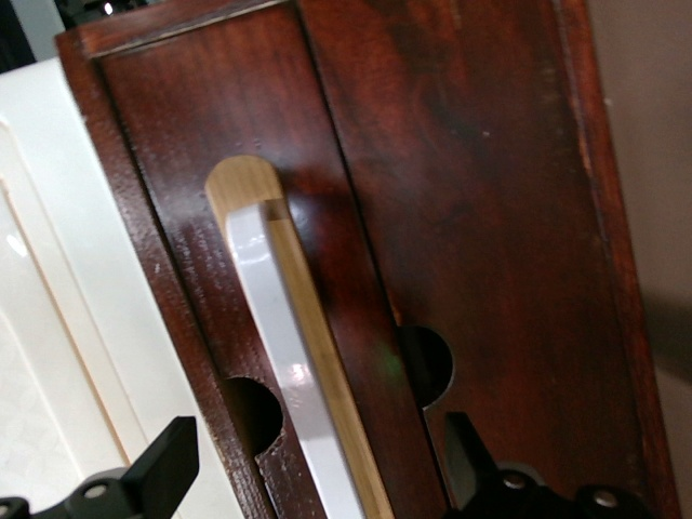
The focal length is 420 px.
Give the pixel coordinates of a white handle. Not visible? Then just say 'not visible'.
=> <276, 336>
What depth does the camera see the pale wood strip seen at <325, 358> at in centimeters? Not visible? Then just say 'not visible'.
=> 18.5cm
